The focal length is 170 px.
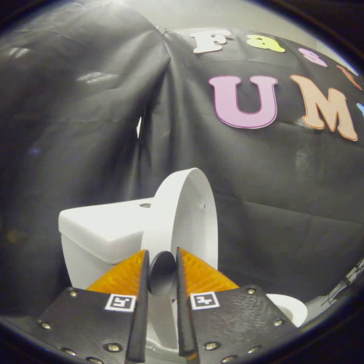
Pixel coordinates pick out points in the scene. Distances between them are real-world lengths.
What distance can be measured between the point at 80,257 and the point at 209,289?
15.6 centimetres

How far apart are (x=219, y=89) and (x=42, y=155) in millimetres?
749

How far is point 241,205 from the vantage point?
22.21 inches

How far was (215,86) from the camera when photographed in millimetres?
644

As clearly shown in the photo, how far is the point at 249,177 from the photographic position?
55.9cm

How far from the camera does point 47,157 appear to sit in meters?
0.342

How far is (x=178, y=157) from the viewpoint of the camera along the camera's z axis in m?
0.660

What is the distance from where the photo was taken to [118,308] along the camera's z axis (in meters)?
0.051

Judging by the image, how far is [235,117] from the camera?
60.1 centimetres

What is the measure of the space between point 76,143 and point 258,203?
2.091 ft

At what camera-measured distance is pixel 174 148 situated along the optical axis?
66.5cm

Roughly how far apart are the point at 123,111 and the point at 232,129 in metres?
0.419

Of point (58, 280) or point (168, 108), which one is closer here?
point (58, 280)

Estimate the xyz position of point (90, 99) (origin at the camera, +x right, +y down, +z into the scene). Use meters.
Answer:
(-0.291, -0.321, 0.425)

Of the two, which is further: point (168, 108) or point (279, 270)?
point (168, 108)

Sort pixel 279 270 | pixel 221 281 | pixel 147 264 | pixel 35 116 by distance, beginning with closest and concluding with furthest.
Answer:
pixel 221 281
pixel 147 264
pixel 35 116
pixel 279 270

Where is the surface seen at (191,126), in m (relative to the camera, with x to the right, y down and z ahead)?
(0.042, -0.269, 0.662)
